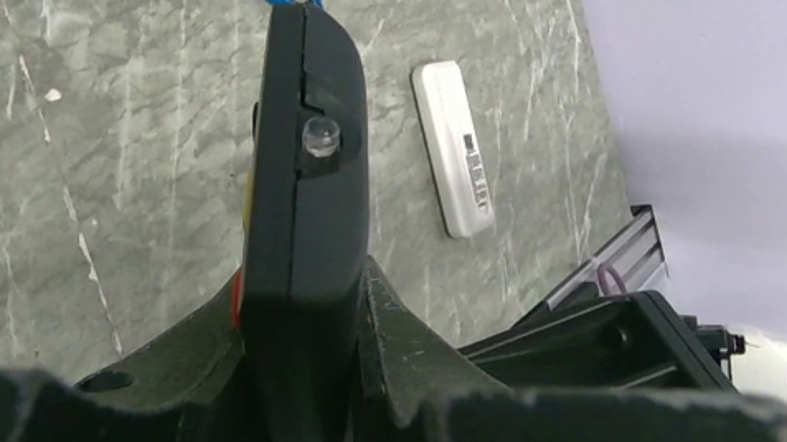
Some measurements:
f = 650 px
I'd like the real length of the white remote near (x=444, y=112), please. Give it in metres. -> 0.131
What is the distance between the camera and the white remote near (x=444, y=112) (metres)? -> 0.474
